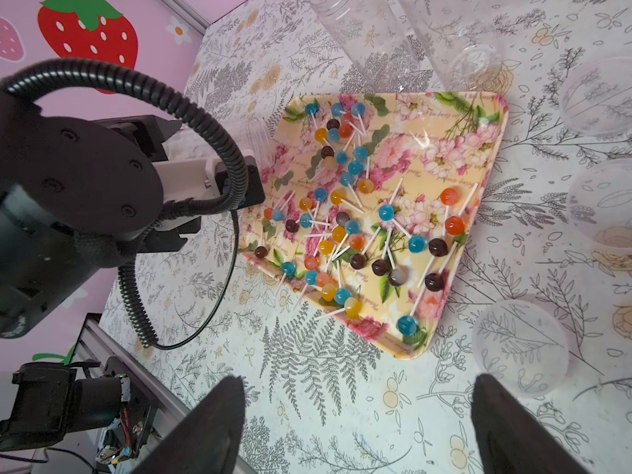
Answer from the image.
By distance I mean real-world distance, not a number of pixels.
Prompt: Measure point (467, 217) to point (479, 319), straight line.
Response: Approximately 7.3 cm.

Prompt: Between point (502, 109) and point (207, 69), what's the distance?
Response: Approximately 69.1 cm.

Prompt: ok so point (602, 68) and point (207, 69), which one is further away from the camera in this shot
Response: Point (207, 69).

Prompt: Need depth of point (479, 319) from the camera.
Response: Approximately 20.4 cm.

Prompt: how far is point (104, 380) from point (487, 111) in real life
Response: Approximately 60.8 cm.

